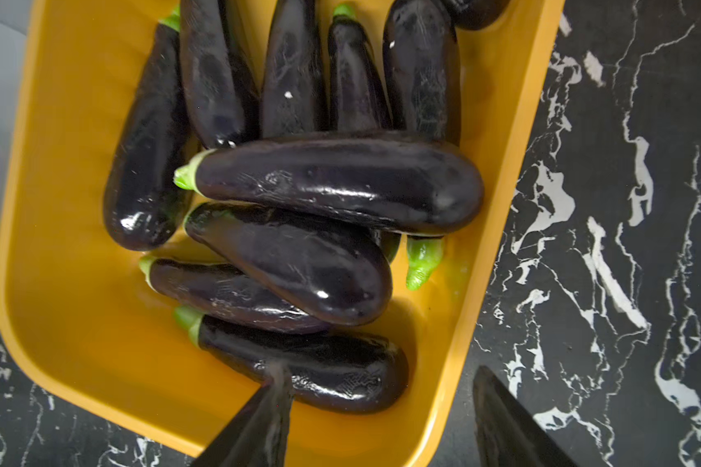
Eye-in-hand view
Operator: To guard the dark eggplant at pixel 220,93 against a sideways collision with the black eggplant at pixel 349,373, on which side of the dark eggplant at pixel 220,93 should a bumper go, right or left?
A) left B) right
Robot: B)
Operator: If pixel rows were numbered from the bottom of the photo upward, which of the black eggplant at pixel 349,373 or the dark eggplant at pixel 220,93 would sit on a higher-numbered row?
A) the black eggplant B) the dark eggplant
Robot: B)
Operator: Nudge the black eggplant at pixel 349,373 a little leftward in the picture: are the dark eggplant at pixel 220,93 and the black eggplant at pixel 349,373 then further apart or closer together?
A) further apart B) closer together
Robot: B)
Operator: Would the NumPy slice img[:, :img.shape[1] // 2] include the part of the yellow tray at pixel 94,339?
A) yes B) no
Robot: A)
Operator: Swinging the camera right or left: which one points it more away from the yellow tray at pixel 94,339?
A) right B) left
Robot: A)
